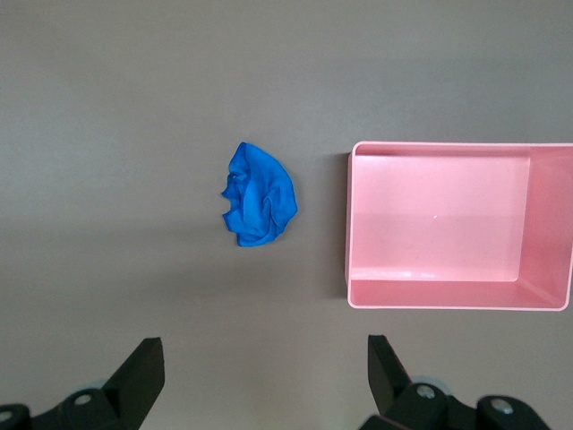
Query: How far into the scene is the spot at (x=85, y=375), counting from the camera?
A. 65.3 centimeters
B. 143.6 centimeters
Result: A.
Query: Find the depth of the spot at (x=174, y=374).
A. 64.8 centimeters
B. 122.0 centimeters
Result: A.
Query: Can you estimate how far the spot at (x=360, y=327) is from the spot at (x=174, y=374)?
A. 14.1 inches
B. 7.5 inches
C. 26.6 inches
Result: A.
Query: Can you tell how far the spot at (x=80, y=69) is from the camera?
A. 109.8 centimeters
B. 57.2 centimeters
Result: B.
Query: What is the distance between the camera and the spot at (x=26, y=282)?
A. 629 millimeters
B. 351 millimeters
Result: A.
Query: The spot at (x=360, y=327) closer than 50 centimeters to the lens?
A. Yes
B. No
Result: B.
